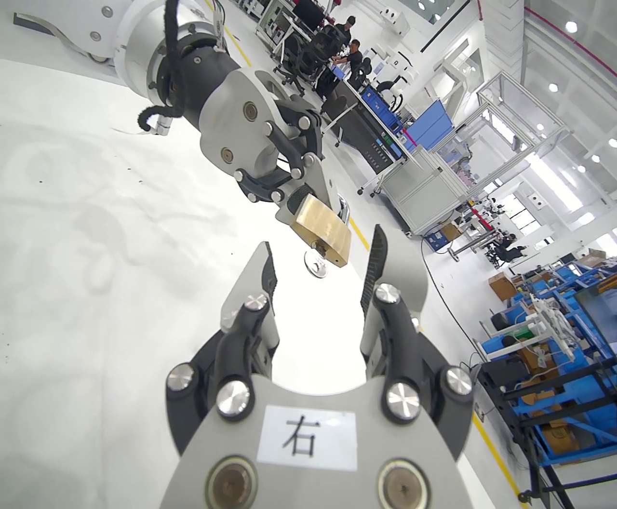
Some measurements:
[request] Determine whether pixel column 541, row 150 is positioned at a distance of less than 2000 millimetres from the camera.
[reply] No.
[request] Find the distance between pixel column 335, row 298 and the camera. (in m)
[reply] Looking through the camera, pixel column 335, row 298 is about 0.395 metres away.
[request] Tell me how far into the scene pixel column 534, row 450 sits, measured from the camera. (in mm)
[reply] The distance from the camera to pixel column 534, row 450 is 1581 millimetres.
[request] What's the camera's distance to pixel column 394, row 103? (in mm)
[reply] The distance between the lens and pixel column 394, row 103 is 3647 millimetres.
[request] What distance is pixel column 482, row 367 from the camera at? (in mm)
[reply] Pixel column 482, row 367 sits 1836 millimetres from the camera.
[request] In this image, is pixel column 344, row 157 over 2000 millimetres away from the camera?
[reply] Yes.
